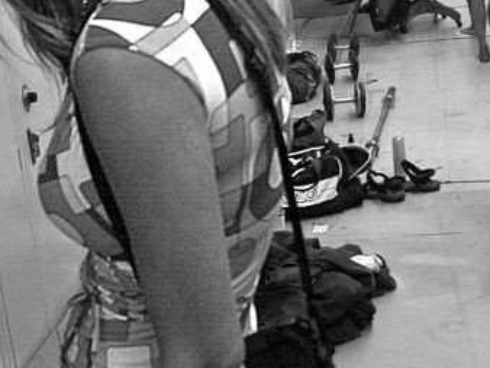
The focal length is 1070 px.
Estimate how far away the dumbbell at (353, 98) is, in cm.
667.2
